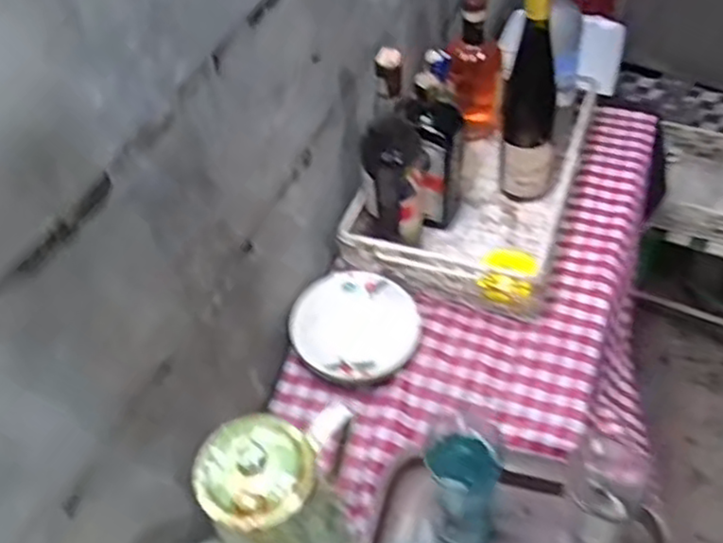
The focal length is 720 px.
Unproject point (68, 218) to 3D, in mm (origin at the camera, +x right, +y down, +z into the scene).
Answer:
(-194, -36, 489)

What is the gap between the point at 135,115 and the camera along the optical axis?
527 millimetres

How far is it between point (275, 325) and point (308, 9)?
1.153 ft

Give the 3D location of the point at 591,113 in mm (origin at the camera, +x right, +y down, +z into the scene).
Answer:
(352, -241, 1073)

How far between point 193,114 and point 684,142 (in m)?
1.204

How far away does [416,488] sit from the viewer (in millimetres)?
775

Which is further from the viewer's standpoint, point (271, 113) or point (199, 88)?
point (271, 113)

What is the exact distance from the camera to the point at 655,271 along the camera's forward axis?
5.442 feet

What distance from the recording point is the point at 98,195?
0.513 metres

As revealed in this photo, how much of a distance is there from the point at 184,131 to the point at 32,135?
0.507 ft

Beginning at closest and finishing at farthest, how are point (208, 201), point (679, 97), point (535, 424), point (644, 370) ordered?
point (208, 201) < point (535, 424) < point (679, 97) < point (644, 370)

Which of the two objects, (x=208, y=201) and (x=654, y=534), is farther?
(x=654, y=534)

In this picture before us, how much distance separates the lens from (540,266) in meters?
0.841

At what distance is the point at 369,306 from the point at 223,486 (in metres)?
0.329

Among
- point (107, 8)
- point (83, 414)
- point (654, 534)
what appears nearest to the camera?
point (107, 8)

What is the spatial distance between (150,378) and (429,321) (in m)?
0.357

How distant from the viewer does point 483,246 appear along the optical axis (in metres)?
0.941

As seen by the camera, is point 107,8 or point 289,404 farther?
point 289,404

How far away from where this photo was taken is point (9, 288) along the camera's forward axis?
462mm

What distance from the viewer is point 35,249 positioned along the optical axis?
46.9 centimetres

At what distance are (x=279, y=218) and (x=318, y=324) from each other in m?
0.144

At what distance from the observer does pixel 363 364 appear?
825mm

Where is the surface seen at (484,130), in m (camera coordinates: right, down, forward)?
(0.187, -0.215, 1.074)
